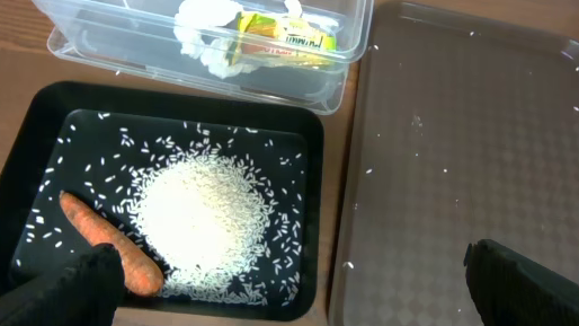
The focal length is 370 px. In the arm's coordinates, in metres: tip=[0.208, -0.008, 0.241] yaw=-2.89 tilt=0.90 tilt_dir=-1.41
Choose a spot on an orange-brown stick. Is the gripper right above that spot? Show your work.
Orange-brown stick: at (143, 275)
Spot straight below the gripper: (258, 291)
Gap right in the picture ≈ -0.094 m
Gap up in the picture ≈ 0.010 m
Picture right, in the arm's axes = (cos(yaw), sin(yaw)) = (cos(-2.89), sin(-2.89)) = (-0.969, -0.249)
Picture up, in the arm's axes = (-sin(yaw), cos(yaw)) = (0.249, -0.969)
Move = gap right · picture right + gap up · picture up = -0.094 · (-0.969, -0.249) + 0.010 · (0.249, -0.969) = (0.094, 0.014) m
Target = tip + move = (0.208, -0.008) + (0.094, 0.014) = (0.302, 0.006) m
Length of the move = √(0.094² + 0.014²) = 0.095 m
Lined up (within 0.02 m)? 0.095 ≥ 0.02, so no
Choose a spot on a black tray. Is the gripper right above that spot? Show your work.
Black tray: at (68, 106)
Spot straight below the gripper: (258, 291)
Gap right in the picture ≈ -0.201 m
Gap up in the picture ≈ 0.169 m
Picture right, in the arm's axes = (cos(yaw), sin(yaw)) = (cos(-2.89), sin(-2.89)) = (-0.969, -0.249)
Picture up, in the arm's axes = (-sin(yaw), cos(yaw)) = (0.249, -0.969)
Move = gap right · picture right + gap up · picture up = -0.201 · (-0.969, -0.249) + 0.169 · (0.249, -0.969) = (0.237, -0.114) m
Target = tip + move = (0.208, -0.008) + (0.237, -0.114) = (0.445, -0.122) m
Length of the move = √(0.237² + (-0.114)²) = 0.263 m
Lined up (within 0.02 m)? 0.263 ≥ 0.02, so no
